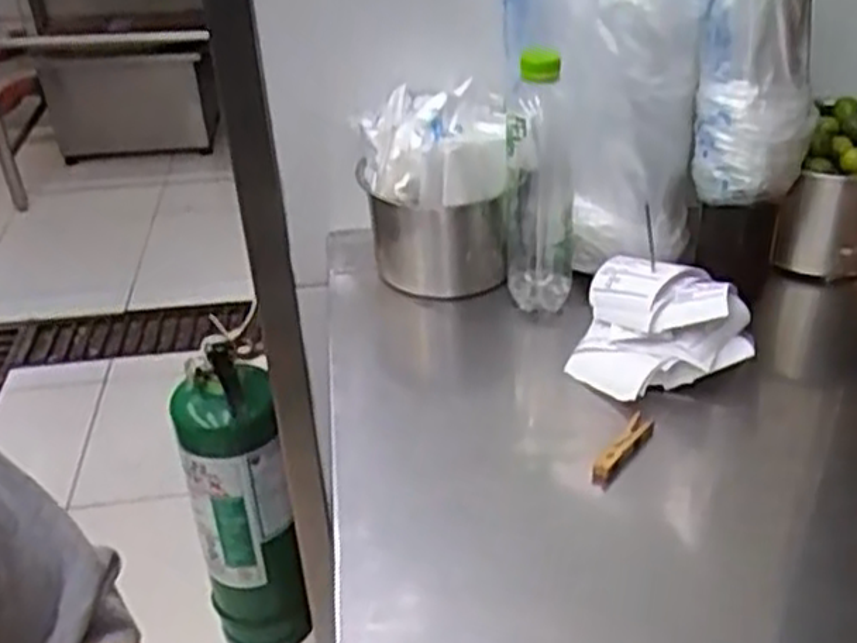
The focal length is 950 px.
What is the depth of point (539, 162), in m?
0.81
